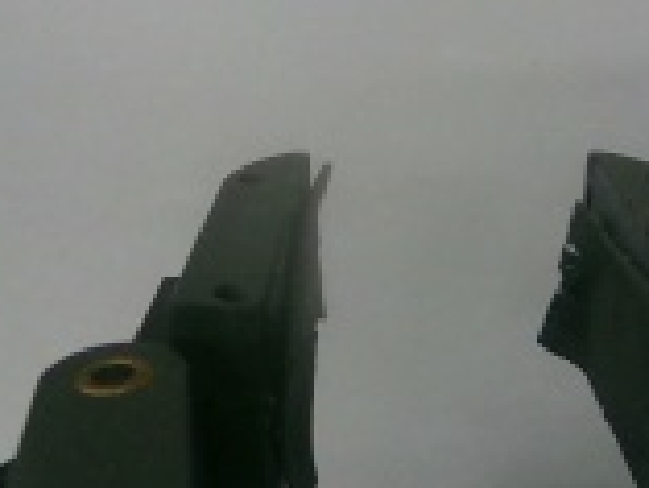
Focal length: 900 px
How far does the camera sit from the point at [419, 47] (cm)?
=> 18.3
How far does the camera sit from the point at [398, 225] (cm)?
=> 16.3
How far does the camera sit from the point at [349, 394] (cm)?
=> 15.0
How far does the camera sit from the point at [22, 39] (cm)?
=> 23.2
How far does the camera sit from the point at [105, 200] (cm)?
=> 19.2
